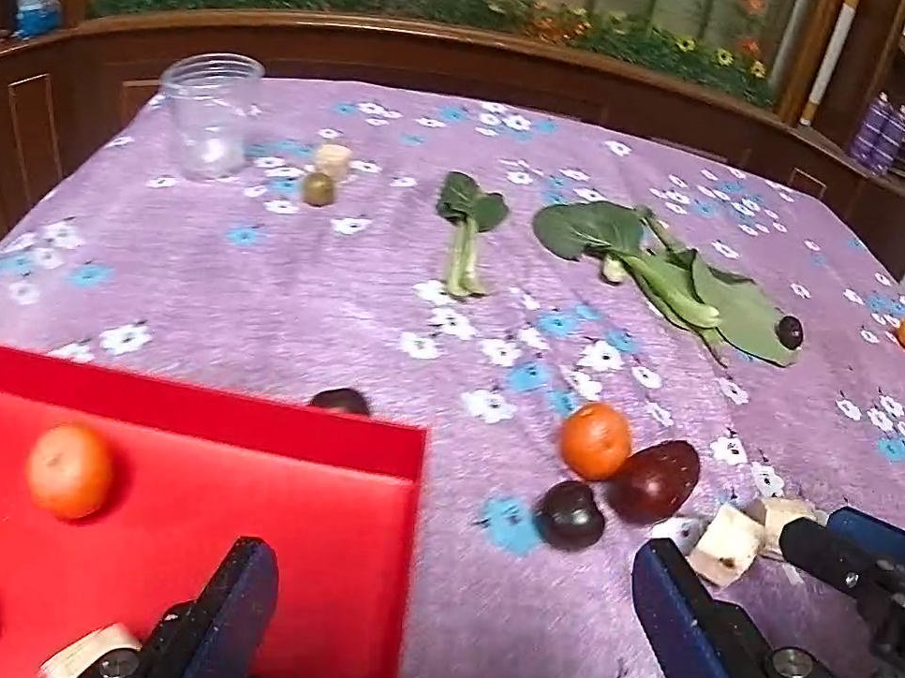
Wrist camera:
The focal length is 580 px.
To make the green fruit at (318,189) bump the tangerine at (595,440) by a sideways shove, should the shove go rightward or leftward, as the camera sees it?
rightward
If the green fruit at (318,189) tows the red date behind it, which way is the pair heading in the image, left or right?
left
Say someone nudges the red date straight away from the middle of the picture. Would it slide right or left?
right
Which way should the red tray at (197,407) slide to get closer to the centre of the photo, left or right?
right
